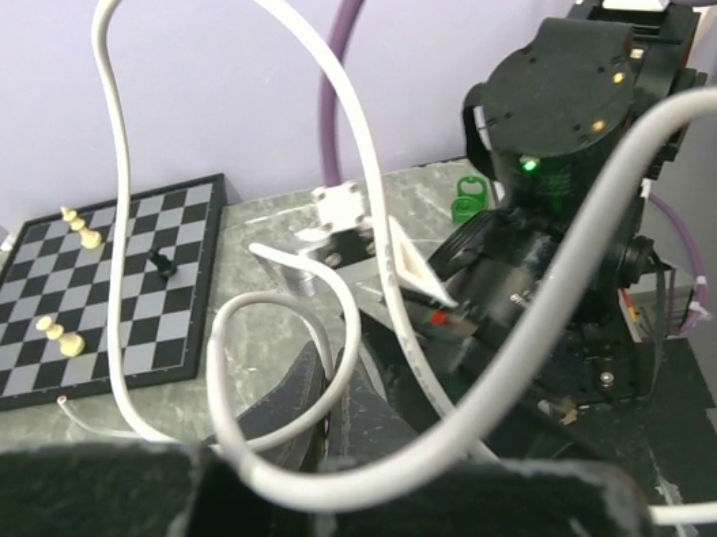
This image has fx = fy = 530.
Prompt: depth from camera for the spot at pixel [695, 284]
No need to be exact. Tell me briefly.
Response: The range from the camera to the spot at pixel [695, 284] is 49cm.

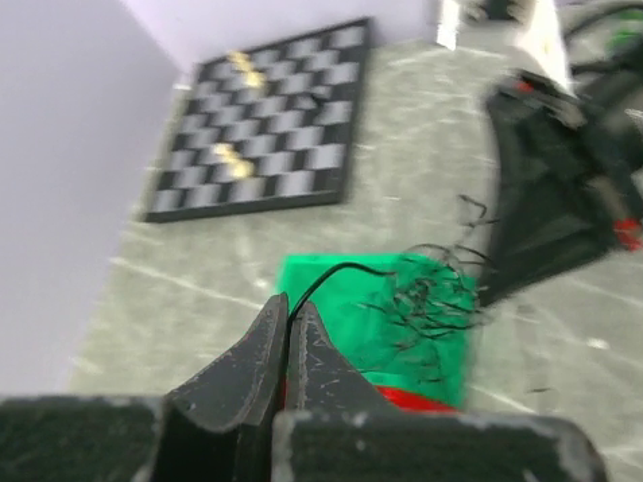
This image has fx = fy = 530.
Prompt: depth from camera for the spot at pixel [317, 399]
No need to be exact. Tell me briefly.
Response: The range from the camera to the spot at pixel [317, 399] is 8cm.

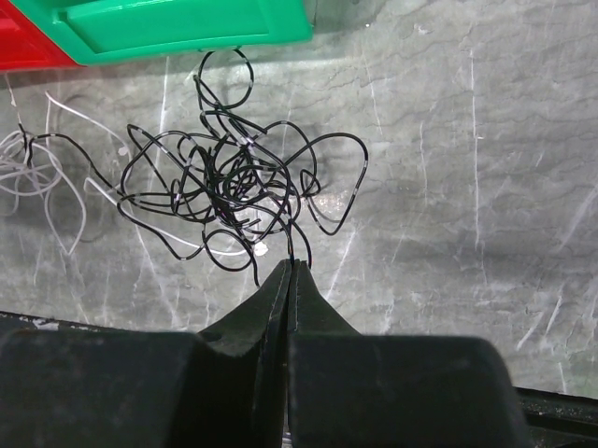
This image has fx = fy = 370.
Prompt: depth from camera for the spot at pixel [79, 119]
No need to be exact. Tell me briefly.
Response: The range from the camera to the spot at pixel [79, 119] is 23cm.

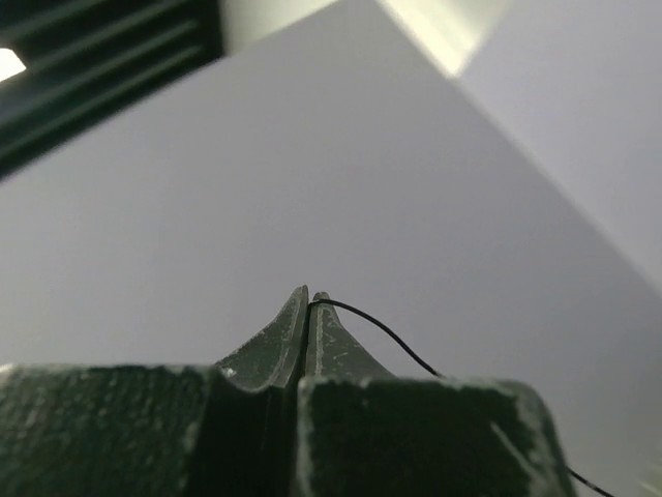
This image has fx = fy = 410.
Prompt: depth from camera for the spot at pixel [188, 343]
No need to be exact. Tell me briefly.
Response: The range from the camera to the spot at pixel [188, 343] is 69cm.

